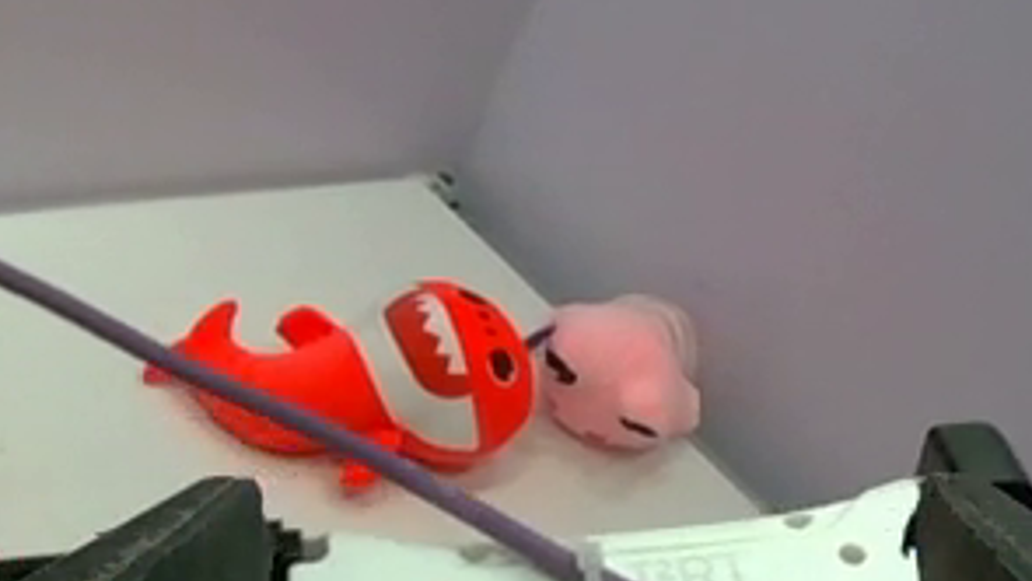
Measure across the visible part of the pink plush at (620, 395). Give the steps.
Actual span ≈ 9.6 cm
Edges: (614, 303), (624, 447)
Span in the image = √((624 − 614)² + (447 − 303)²) = 144 px
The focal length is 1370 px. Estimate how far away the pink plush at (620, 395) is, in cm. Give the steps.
Depth = focal length × actual span ÷ span in the image = 1370 × 9.6 ÷ 144 = 91.3 cm
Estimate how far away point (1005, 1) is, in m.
0.85
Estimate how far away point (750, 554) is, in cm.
35.1
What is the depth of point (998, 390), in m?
0.91
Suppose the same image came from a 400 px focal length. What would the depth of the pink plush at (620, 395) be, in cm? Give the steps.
Depth = focal length × actual span ÷ span in the image = 400 × 9.6 ÷ 144 = 26.7 cm
